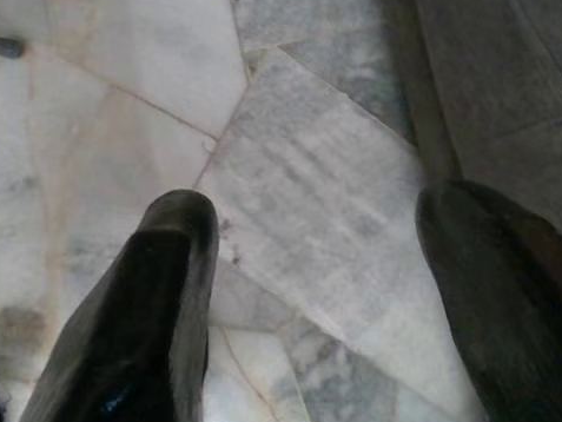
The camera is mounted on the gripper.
<question>How far away does the point at (x=500, y=88) sit from the point where this was shot?</question>
<answer>Approximately 38.5 cm.</answer>
<question>I want to know how far the point at (x=223, y=393) is from the camera.</question>
<answer>I'd estimate 65.2 cm.</answer>
<question>Quick one: the point at (x=428, y=244) or the point at (x=279, y=329), which is farther out from the camera?</question>
<answer>The point at (x=279, y=329), I'd say.</answer>
<question>Estimate depth: the point at (x=167, y=288).</question>
<answer>About 6.4 cm from the camera.</answer>
<question>The point at (x=337, y=291) nearer to the lens than the point at (x=487, y=264)? Return a boolean.</question>
<answer>False</answer>
<question>Estimate how far the point at (x=500, y=88) lies from the point at (x=337, y=291) in the physical scene.</question>
<answer>Around 37.3 cm.</answer>
<question>Estimate the true distance between the point at (x=167, y=288) and the point at (x=487, y=264).</question>
<answer>About 5.0 cm.</answer>
<question>Now find how far the point at (x=223, y=393) is from the point at (x=279, y=329).</question>
<answer>Roughly 11.4 cm.</answer>
